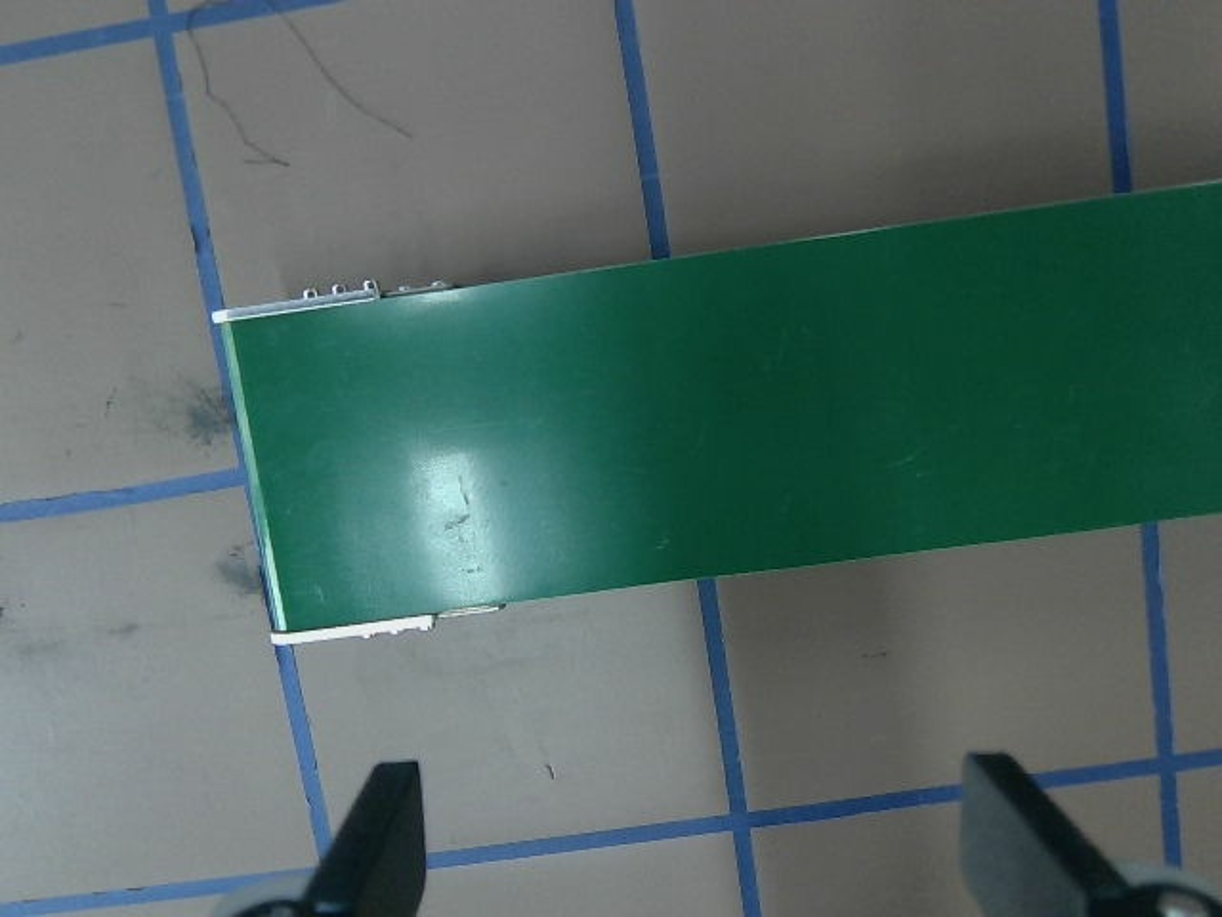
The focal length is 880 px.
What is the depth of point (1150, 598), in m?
0.481
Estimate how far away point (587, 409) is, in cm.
41.1
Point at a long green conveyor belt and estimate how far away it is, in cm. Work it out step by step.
Position in the image: (999, 377)
Edge pixels: (720, 255), (760, 568)
Size in pixels = sqrt((760 - 720)^2 + (568 - 255)^2) = 316 px
Actual size ≈ 14.6 cm
Depth = focal length * actual size / size in pixels = 880 * 14.6 / 316 = 40.7 cm
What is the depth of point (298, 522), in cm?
41.9
